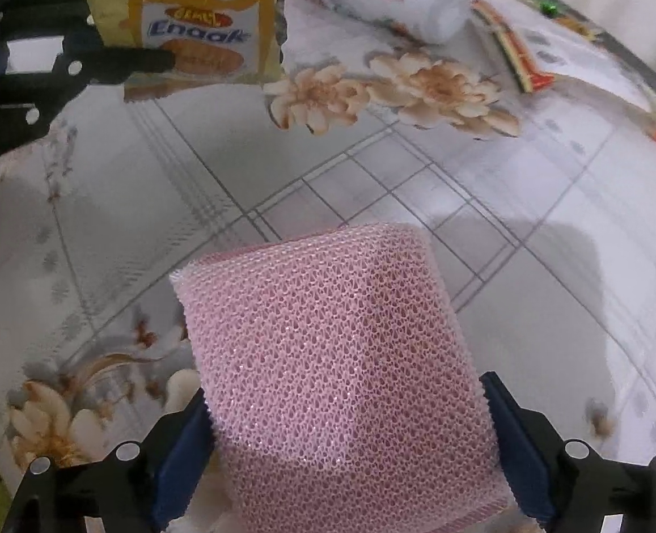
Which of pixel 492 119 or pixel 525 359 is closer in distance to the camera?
pixel 525 359

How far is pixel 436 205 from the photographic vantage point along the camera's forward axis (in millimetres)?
149

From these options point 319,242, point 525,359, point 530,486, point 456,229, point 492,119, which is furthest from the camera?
point 492,119

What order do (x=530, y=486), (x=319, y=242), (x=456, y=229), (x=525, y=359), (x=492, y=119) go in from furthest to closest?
(x=492, y=119), (x=456, y=229), (x=525, y=359), (x=319, y=242), (x=530, y=486)

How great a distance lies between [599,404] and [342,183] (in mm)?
156

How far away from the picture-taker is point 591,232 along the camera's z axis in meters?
0.146

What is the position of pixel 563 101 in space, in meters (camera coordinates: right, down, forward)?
(0.163, -0.121, 0.186)

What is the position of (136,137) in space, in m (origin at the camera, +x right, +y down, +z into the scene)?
(-0.107, -0.073, 0.165)

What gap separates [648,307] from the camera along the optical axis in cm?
13.0

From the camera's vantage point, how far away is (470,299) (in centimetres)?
13.3

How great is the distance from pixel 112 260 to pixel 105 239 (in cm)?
1.3

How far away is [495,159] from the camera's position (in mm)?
160

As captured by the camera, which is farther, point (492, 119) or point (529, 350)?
point (492, 119)

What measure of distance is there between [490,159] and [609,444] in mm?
154

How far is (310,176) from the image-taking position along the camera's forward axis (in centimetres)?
15.3

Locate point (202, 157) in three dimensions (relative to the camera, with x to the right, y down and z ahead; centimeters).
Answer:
(-6.2, -5.4, 15.8)

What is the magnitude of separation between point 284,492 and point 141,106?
21.0 cm

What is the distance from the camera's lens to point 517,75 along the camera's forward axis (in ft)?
0.625

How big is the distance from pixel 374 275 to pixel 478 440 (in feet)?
0.178

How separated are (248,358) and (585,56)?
29.5 cm

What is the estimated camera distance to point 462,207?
5.84 inches

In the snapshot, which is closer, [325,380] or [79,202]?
[325,380]

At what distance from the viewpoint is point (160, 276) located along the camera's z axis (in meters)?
0.136
